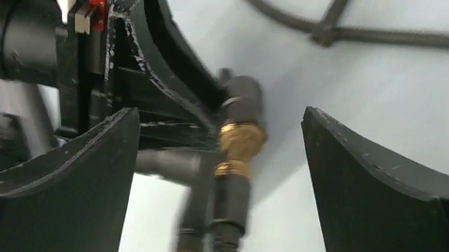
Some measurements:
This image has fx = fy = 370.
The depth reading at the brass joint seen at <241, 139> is 20 centimeters.
